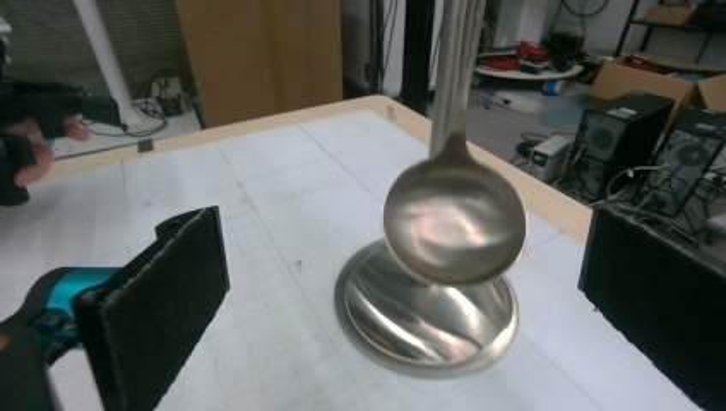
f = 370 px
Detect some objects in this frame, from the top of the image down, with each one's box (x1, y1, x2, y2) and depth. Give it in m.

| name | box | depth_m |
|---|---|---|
| brown cardboard panel | [176, 0, 342, 127] | 1.778 |
| white metal pole | [74, 0, 140, 125] | 1.884 |
| brown cardboard panel | [634, 53, 726, 75] | 2.158 |
| cardboard box | [591, 55, 726, 127] | 2.186 |
| brown cardboard panel | [591, 57, 695, 125] | 2.194 |
| black computer tower | [560, 91, 675, 200] | 1.350 |
| black computer tower | [635, 106, 726, 217] | 1.256 |
| round metal stand | [334, 240, 519, 377] | 0.271 |

